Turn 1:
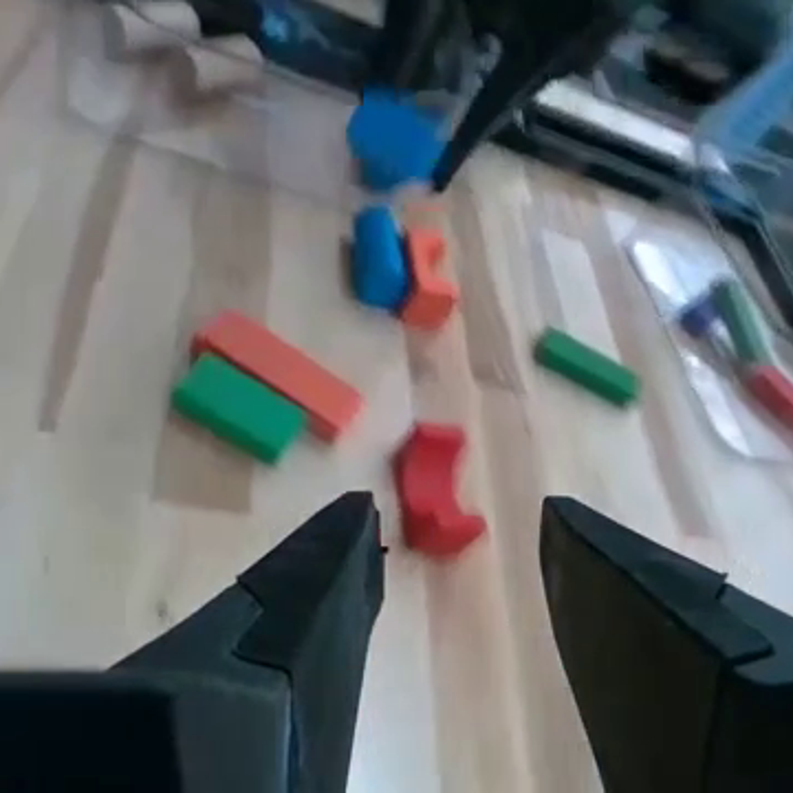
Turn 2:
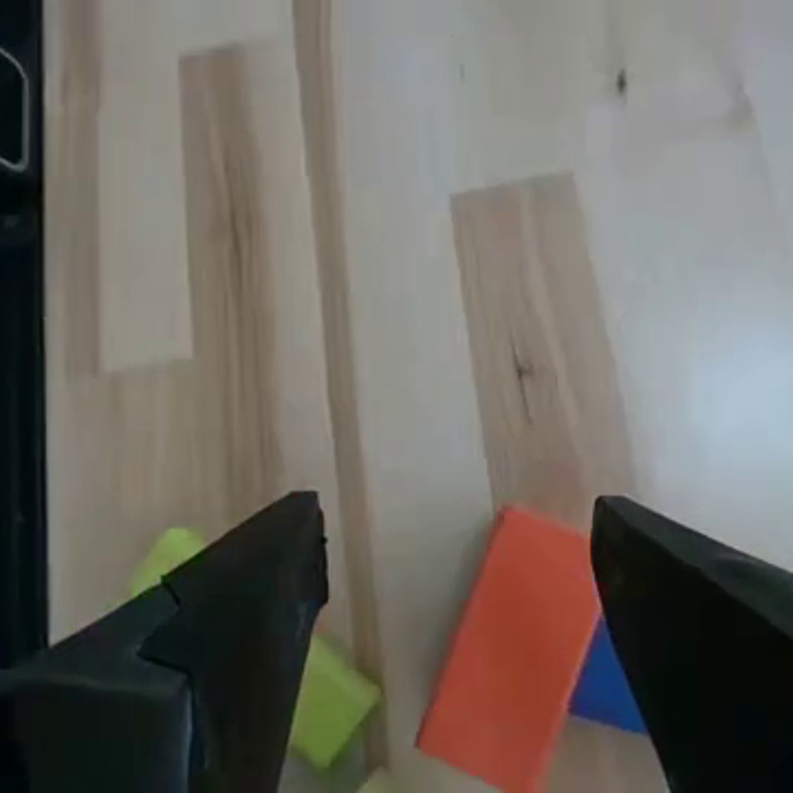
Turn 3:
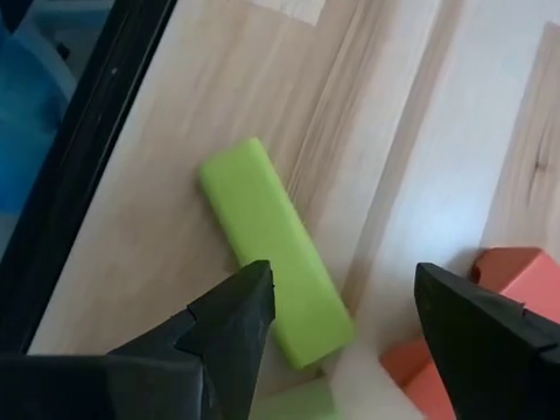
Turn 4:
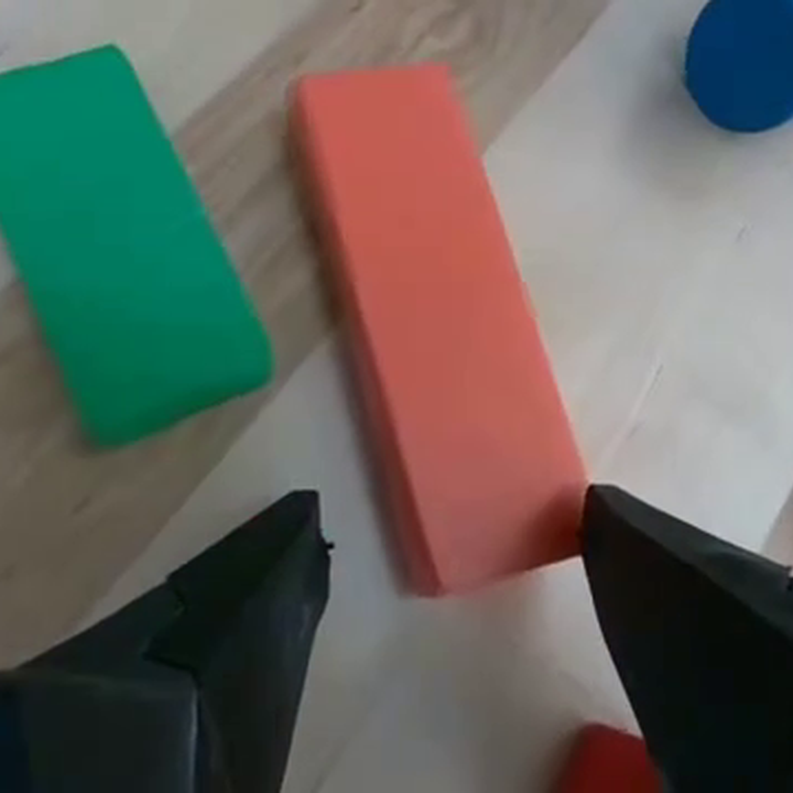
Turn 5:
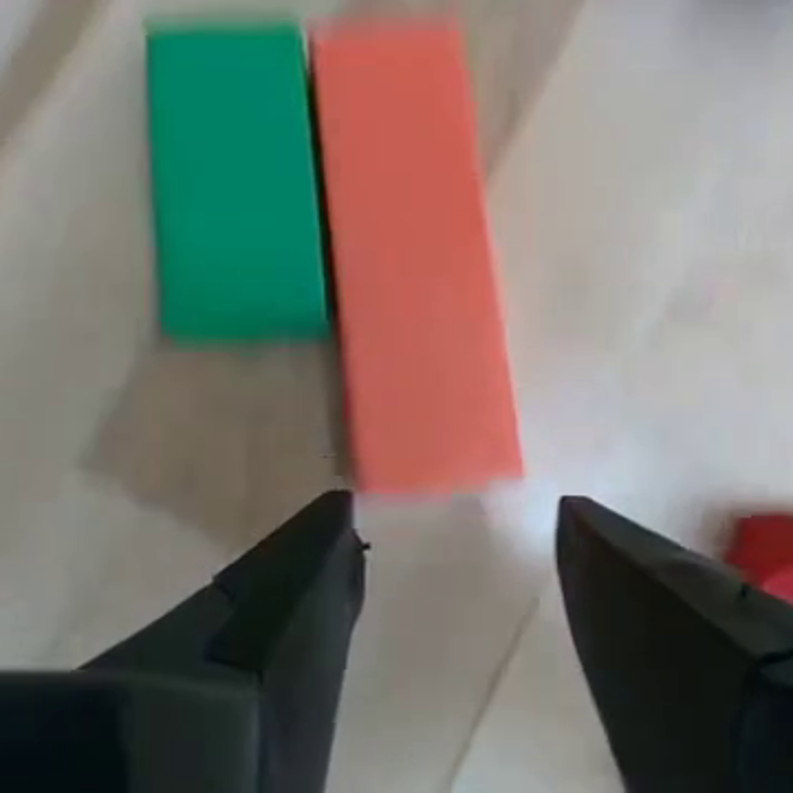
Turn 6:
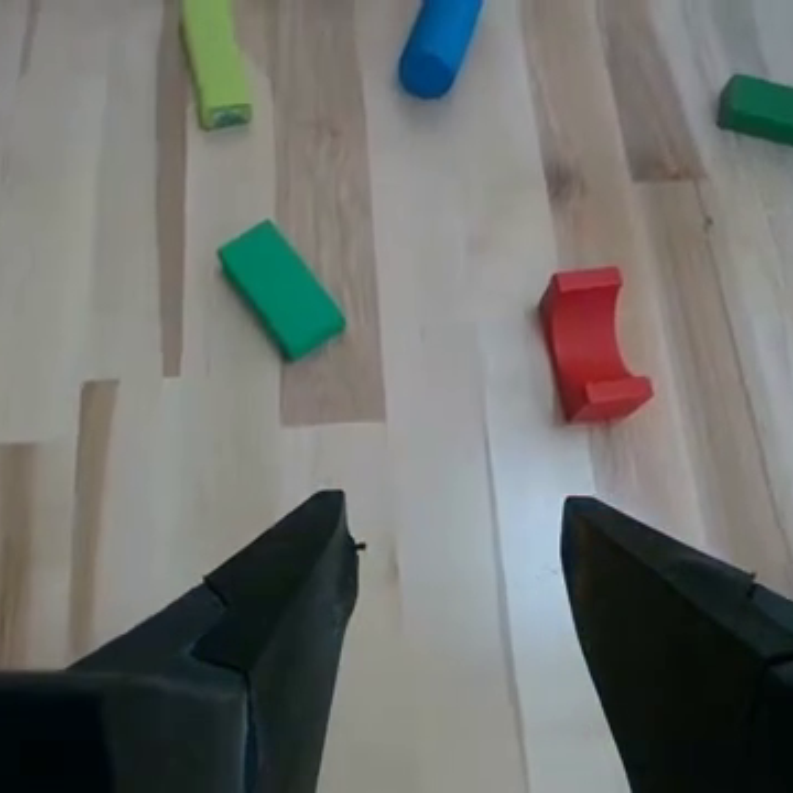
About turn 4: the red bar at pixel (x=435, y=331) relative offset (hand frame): 0.4cm left; 2.6cm up; 1.4cm forward.
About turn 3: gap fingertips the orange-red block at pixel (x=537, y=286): 5.6cm.
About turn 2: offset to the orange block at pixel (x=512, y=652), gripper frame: 1.6cm right; 5.5cm down; 3.6cm forward.
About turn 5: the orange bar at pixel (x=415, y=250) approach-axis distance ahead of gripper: 3.5cm.
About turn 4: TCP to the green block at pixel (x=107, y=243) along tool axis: 1.4cm.
